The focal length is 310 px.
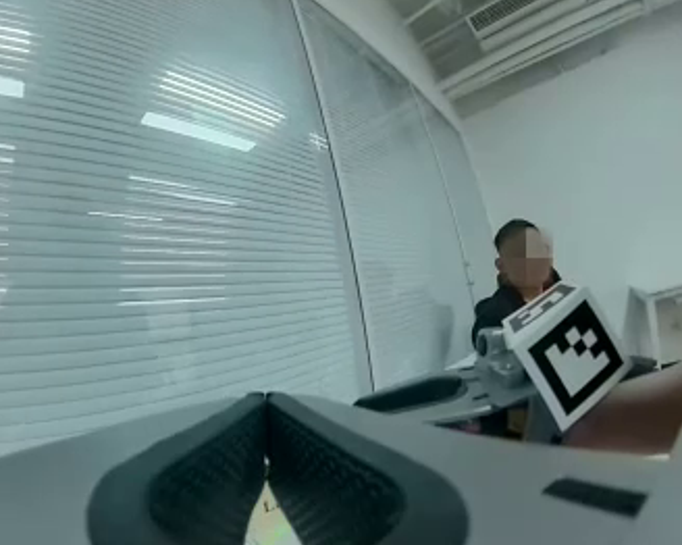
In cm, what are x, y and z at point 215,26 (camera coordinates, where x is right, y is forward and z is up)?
(-30.0, 63.2, 65.5)

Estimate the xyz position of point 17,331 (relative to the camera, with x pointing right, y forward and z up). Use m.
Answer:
(-0.402, 0.267, -0.093)

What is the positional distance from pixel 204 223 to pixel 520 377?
522 mm

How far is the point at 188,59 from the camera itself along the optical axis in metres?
0.549

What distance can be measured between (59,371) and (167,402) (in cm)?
17.3

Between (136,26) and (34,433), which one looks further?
(136,26)

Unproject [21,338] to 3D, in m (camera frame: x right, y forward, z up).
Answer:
(-0.398, 0.271, -0.101)

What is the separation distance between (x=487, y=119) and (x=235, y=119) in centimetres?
301.6

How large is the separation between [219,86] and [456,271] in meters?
1.411

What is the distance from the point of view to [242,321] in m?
0.572

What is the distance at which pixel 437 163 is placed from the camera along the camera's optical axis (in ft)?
6.095

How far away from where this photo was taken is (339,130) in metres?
0.995

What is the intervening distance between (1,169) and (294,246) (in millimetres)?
590

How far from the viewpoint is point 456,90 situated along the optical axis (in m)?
2.732

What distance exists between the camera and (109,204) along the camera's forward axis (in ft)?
1.281

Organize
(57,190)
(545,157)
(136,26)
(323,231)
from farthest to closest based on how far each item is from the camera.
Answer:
(545,157) > (323,231) > (136,26) > (57,190)

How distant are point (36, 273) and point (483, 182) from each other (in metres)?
3.230

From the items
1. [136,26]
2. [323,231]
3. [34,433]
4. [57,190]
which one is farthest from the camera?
[323,231]

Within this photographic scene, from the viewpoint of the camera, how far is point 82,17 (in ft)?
1.135

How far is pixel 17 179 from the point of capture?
275 mm

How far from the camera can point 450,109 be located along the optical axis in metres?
2.772

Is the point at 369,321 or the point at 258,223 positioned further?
the point at 369,321

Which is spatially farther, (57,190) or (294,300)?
(294,300)
